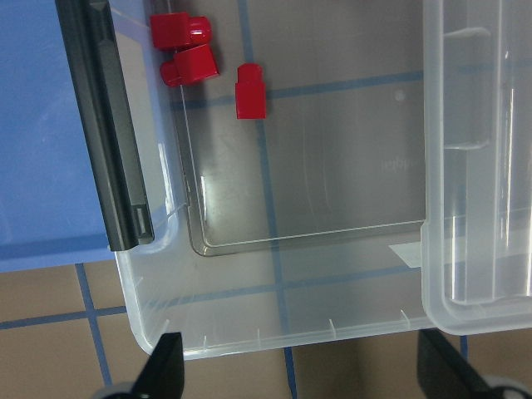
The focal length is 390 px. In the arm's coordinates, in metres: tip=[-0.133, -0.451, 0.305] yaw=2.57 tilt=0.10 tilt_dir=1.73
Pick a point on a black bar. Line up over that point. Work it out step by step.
Black bar: at (104, 125)
Where the gripper would land: (263, 203)
Offset right in the picture ~ -0.115 m
Offset up in the picture ~ 0.092 m
Picture right, in the arm's axes = (cos(yaw), sin(yaw)) = (cos(2.57), sin(2.57)) = (-0.841, 0.541)
Picture up, in the arm's axes = (-sin(yaw), cos(yaw)) = (-0.541, -0.841)
Move = offset right * picture right + offset up * picture up = -0.115 * (-0.841, 0.541) + 0.092 * (-0.541, -0.841) = (0.047, -0.140) m
Target = tip + move = (-0.133, -0.451) + (0.047, -0.140) = (-0.086, -0.591) m
Length of the move = sqrt(0.047**2 + (-0.140)**2) = 0.148 m
Lined up to begin with (within 0.02 m)? 0.148 >= 0.02, so no
